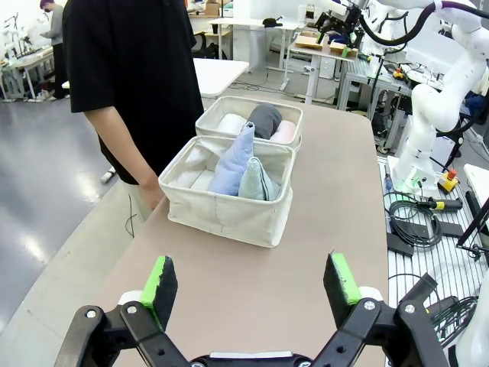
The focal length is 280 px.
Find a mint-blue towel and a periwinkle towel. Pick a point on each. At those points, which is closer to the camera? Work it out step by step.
Mint-blue towel: pixel (257, 182), depth ≈ 53.5 cm
Periwinkle towel: pixel (233, 163), depth ≈ 62.9 cm
Compare the depths: 53.5 < 62.9
Answer: mint-blue towel
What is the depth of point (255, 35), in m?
3.630
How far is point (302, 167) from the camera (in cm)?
83.6
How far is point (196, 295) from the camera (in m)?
0.520
